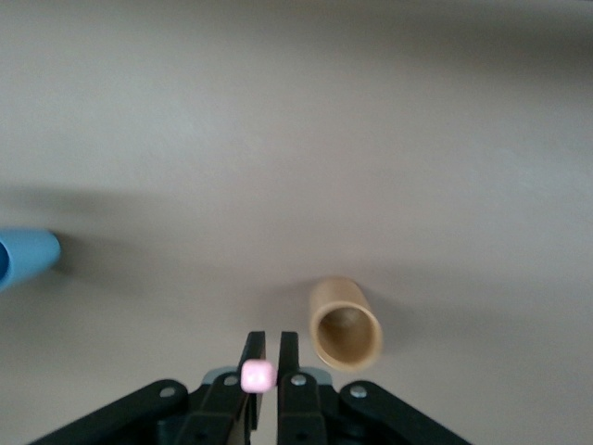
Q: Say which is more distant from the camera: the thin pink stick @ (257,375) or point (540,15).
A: It would be point (540,15).
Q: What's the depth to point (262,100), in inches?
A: About 19.5 inches.
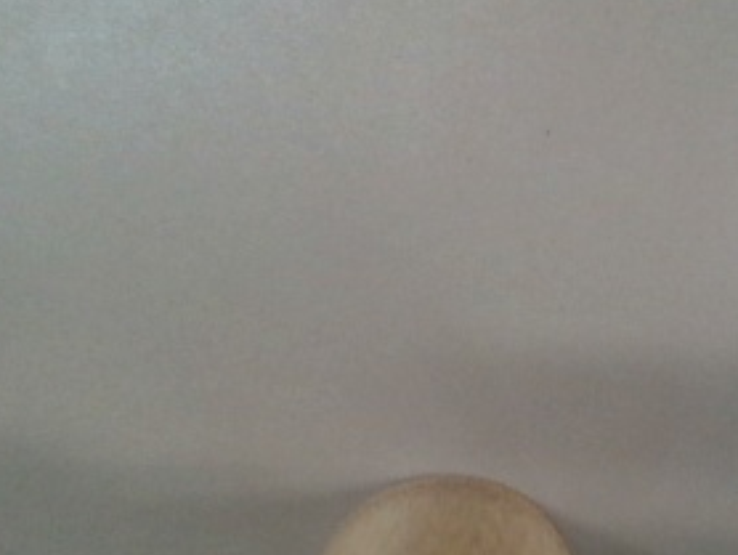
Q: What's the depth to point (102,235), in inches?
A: About 11.4 inches.
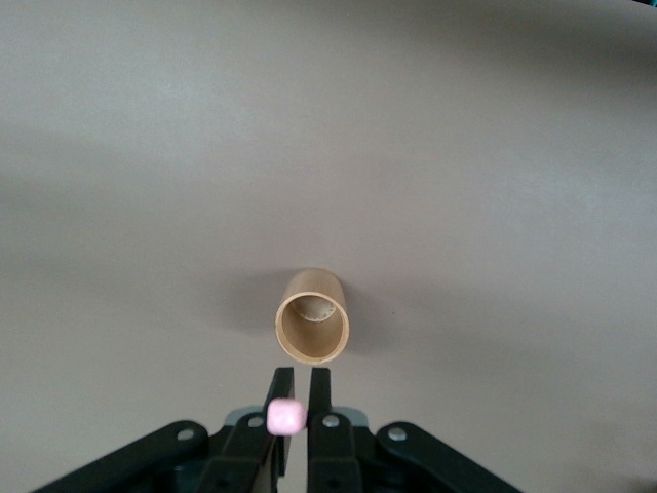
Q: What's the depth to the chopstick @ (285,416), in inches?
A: About 4.7 inches.
